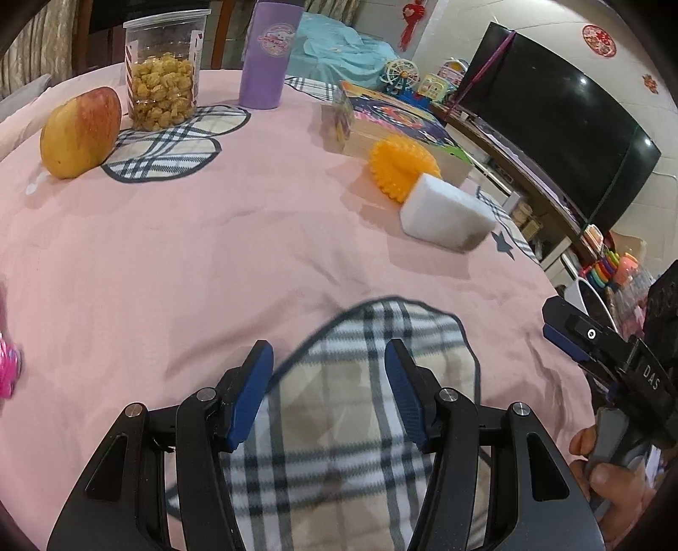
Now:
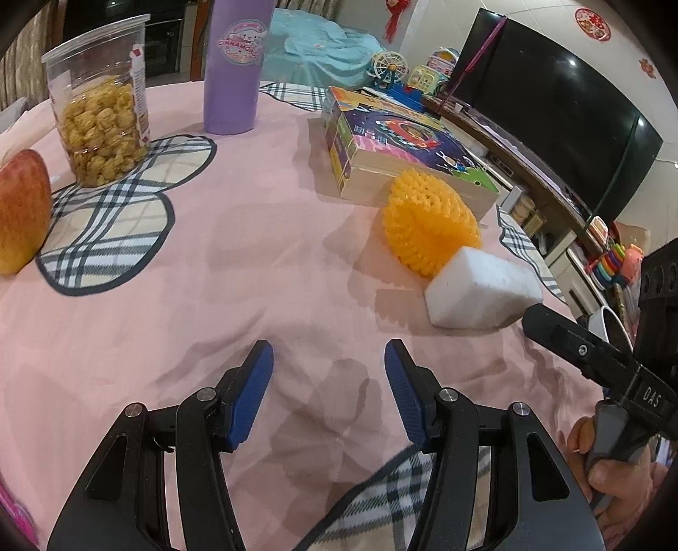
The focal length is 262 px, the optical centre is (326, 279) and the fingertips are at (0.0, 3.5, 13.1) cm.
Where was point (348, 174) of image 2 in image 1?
[348, 137]
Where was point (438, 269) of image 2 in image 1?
[408, 195]
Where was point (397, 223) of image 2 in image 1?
[376, 158]
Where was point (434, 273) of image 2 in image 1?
[405, 199]
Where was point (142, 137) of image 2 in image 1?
[193, 100]
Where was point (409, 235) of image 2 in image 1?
[386, 168]
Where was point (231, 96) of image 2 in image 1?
[263, 79]
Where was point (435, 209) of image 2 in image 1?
[404, 151]
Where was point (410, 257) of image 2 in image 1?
[388, 186]
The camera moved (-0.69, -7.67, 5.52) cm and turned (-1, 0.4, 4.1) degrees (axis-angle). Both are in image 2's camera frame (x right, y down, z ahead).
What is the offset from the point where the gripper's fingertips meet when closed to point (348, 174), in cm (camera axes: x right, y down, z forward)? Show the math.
In image 1: (348, 137)
Lens distortion: too large to triangulate
Depth ≈ 19.7 cm
Right of the camera ≈ 1.8 cm
Down from the camera ≈ -8.3 cm
Offset = (right, down, depth) - fingertips = (1.8, -8.3, 19.7) - (0.0, 3.5, 13.1) = (1.8, -11.8, 6.6) cm
If I closed now, would that point be between the fingertips? no
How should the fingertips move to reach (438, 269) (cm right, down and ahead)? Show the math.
In image 1: (408, 195)
Lens distortion: too large to triangulate
Depth ≈ 16.5 cm
Right of the camera ≈ 7.6 cm
Down from the camera ≈ -0.6 cm
Offset = (right, down, depth) - fingertips = (7.6, -0.6, 16.5) - (0.0, 3.5, 13.1) = (7.6, -4.1, 3.4) cm
If I closed now, would that point be between the fingertips? no
